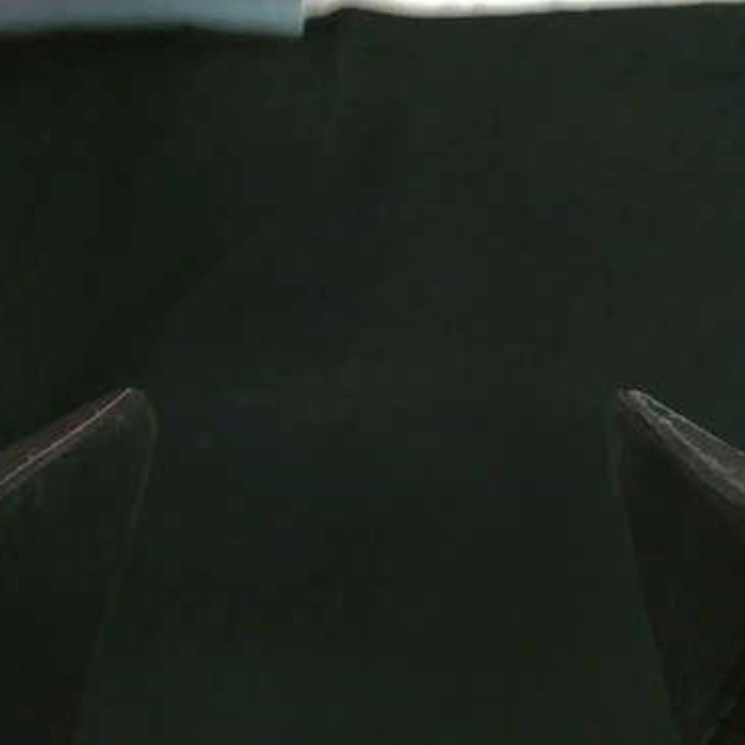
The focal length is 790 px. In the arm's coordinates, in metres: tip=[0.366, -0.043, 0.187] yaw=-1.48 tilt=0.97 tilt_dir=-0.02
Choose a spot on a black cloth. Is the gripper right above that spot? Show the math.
Black cloth: at (381, 250)
Going straight down, the gripper lands at: (320, 388)
Offset right in the image ≈ 0.023 m
Offset up in the image ≈ 0.057 m
Image right, in the arm's axes = (cos(yaw), sin(yaw)) = (cos(-1.48), sin(-1.48)) = (0.091, -0.996)
Image up, in the arm's axes = (-sin(yaw), cos(yaw)) = (0.996, 0.091)
Move = offset right × image right + offset up × image up = 0.023 × (0.091, -0.996) + 0.057 × (0.996, 0.091) = (0.059, -0.018) m
New position = tip + move = (0.366, -0.043) + (0.059, -0.018) = (0.425, -0.061) m
Distance to move = √(0.059² + (-0.018)²) = 0.062 m
Lined up (within 0.02 m)? 0.062 ≥ 0.02, so no
